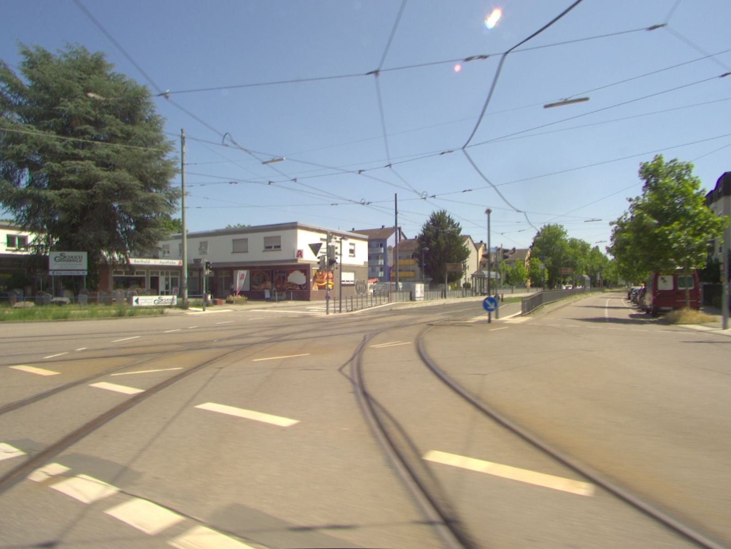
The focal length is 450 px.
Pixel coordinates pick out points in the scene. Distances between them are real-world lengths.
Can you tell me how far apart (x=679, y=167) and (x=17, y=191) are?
3673cm

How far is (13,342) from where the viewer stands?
11.5m

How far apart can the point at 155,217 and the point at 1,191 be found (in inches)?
406

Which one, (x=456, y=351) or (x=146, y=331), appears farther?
(x=146, y=331)

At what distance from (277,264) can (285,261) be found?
197 centimetres

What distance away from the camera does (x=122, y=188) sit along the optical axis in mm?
30150

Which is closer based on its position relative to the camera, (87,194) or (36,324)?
(36,324)

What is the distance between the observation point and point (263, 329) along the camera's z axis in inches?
629

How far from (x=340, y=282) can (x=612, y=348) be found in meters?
37.1

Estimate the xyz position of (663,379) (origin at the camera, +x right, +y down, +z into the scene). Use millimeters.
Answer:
(4959, 1696, 7804)

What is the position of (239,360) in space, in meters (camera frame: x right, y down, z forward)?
(-2.58, 1.69, 8.94)

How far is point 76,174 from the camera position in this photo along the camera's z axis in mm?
29914

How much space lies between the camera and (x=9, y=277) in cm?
3584

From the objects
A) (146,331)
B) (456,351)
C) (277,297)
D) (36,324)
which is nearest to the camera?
(456,351)

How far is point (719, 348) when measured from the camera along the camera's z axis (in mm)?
12010

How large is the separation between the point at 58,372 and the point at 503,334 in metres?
12.2

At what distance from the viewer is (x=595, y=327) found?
57.4ft

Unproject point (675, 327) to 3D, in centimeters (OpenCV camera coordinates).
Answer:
(1260, 209, 1913)

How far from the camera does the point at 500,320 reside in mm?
19997

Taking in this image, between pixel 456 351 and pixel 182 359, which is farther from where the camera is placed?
pixel 456 351

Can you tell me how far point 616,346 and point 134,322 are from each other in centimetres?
1836

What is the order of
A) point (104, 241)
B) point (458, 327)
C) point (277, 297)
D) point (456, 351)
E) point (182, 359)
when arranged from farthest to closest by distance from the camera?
point (277, 297), point (104, 241), point (458, 327), point (456, 351), point (182, 359)

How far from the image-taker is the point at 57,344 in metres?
11.2
